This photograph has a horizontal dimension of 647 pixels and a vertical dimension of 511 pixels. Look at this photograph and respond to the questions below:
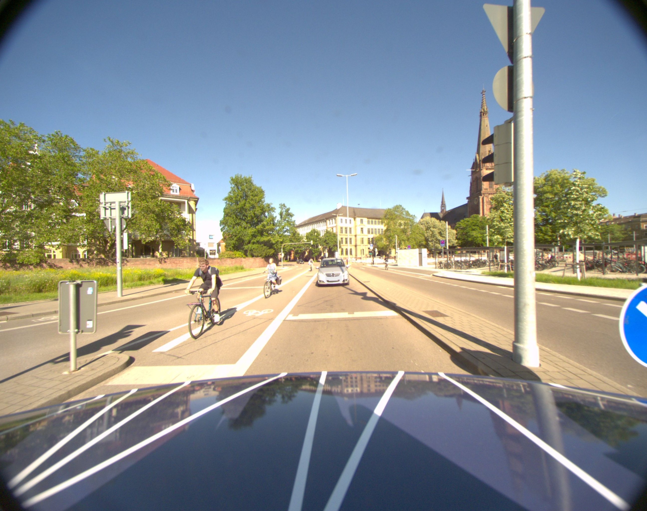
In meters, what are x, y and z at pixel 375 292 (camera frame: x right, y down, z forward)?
(2.17, 1.47, 9.70)

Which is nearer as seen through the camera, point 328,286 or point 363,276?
point 328,286

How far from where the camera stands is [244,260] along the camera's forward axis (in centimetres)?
4512

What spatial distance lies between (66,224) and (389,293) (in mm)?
43694

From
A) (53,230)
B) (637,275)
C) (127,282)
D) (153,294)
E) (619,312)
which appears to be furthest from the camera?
(53,230)

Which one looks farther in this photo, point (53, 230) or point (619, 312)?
point (53, 230)

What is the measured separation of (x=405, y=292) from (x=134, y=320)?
9712 millimetres

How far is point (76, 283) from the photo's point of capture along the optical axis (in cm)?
1249

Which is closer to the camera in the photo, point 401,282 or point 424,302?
point 424,302

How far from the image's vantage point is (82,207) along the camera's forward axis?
28198mm

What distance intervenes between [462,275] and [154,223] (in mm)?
38490

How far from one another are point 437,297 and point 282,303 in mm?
6037

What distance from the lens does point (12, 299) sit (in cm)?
962

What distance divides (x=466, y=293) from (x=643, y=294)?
668 centimetres

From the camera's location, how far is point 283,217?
2226 inches

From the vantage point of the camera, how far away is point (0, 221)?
90.4 feet

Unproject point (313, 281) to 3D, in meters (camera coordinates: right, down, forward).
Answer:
(-0.84, 1.75, 16.84)

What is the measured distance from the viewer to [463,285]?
499 inches

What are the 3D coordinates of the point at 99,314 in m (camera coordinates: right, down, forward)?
(-8.31, 2.08, 8.39)

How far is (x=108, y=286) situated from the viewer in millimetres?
14120

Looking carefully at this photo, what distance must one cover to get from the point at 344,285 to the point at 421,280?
5582 millimetres

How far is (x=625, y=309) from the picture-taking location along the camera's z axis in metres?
6.71

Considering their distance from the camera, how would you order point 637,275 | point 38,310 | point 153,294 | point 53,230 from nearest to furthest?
point 38,310, point 153,294, point 637,275, point 53,230
